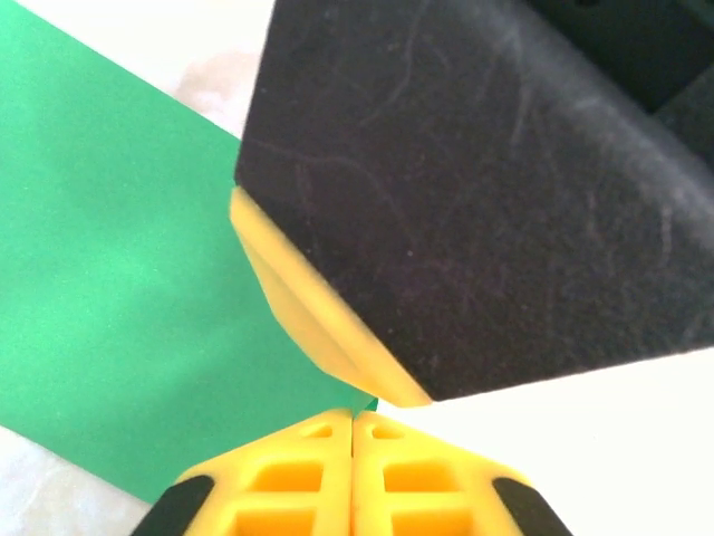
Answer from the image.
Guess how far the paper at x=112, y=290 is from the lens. 13.1 cm
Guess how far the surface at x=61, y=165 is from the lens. 13.8 cm
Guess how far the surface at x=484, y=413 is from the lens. 15.7 cm
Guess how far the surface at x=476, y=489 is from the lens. 6.2 cm
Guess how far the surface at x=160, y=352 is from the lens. 13.1 cm
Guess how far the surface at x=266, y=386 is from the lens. 13.7 cm
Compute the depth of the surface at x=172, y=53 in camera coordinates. 16.3 cm
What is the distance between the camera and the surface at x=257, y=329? 14.2 cm
